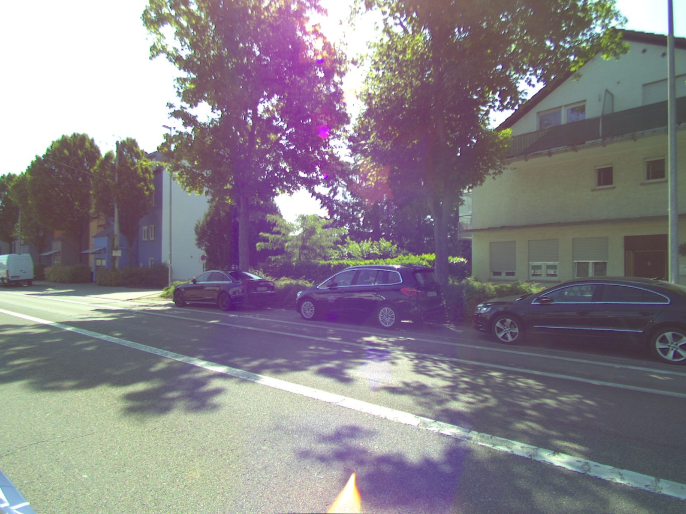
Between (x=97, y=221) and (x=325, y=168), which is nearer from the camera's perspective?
(x=325, y=168)

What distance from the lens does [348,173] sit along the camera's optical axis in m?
36.5

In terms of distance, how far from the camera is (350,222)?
34.9 m

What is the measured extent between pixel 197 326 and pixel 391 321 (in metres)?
4.86

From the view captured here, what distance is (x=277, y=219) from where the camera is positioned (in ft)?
78.5

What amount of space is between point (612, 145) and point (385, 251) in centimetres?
1248

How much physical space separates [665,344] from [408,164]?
7.26 m

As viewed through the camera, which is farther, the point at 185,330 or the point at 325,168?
the point at 325,168

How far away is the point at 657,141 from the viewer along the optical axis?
50.7 feet

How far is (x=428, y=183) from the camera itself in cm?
1279

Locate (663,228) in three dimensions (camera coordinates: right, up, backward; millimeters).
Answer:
(11291, 983, -15616)

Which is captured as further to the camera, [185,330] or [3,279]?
[3,279]

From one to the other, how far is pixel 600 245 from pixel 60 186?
39402mm

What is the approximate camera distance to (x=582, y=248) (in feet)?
57.5

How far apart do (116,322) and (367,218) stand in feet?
86.9

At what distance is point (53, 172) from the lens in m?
36.3

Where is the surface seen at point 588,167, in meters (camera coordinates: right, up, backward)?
(9.71, 3.44, -17.38)

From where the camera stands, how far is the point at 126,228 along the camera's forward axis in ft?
107

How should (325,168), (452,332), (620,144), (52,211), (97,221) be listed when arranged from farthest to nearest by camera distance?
(97,221)
(52,211)
(325,168)
(620,144)
(452,332)

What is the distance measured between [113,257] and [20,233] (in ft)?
74.2

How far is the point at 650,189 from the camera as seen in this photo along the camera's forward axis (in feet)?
52.1

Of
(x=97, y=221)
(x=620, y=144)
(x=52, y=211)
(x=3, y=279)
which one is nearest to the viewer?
(x=620, y=144)

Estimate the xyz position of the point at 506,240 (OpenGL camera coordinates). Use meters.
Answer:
(7.41, 0.72, -19.77)
